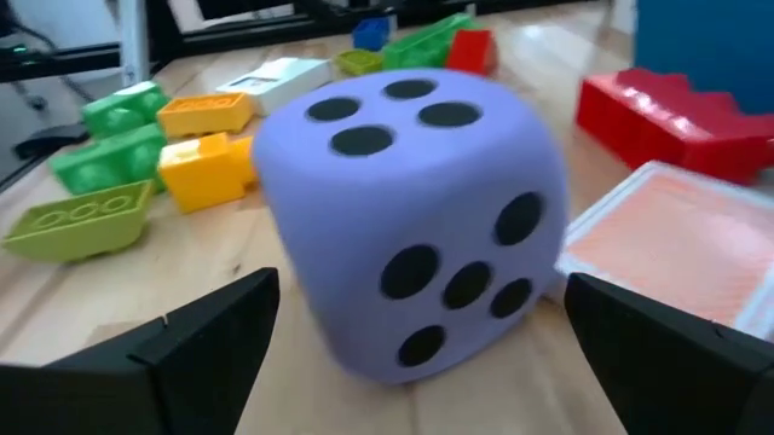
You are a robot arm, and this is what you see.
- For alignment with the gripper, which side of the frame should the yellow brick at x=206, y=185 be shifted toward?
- Right
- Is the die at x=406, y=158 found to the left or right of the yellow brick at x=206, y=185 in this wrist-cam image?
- Right
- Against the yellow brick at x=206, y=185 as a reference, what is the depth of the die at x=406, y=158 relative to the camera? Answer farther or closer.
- Closer
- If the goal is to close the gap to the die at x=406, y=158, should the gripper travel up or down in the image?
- Up
